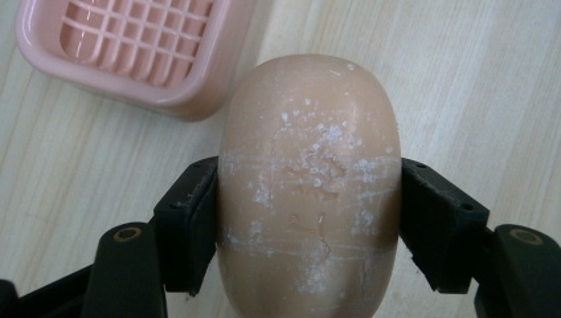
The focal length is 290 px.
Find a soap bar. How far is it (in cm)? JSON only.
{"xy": [310, 159], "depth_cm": 7.4}
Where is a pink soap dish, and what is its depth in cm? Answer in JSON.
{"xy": [148, 51], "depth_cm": 13.4}
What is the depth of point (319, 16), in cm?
14.8
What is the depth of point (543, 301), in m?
0.048
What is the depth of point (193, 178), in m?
0.081
